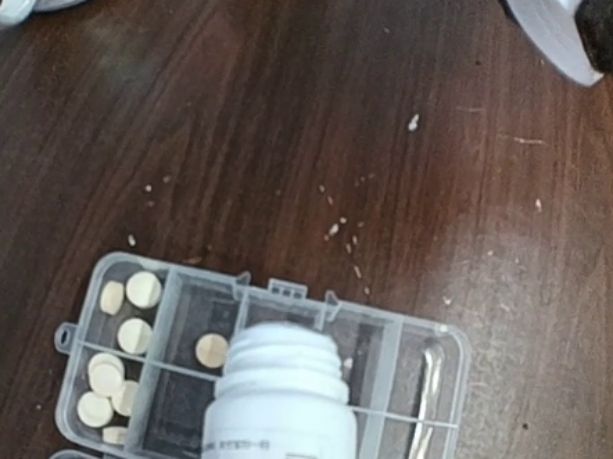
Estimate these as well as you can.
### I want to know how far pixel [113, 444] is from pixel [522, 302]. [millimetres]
I get 160 millimetres.

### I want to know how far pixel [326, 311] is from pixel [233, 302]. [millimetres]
I get 32 millimetres.

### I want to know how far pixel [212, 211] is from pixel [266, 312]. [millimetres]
I get 45 millimetres.

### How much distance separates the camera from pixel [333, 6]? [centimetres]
That's 21.7 centimetres.

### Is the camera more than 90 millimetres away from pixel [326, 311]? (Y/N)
Y

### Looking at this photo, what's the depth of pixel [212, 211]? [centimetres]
Its depth is about 17.2 centimetres.

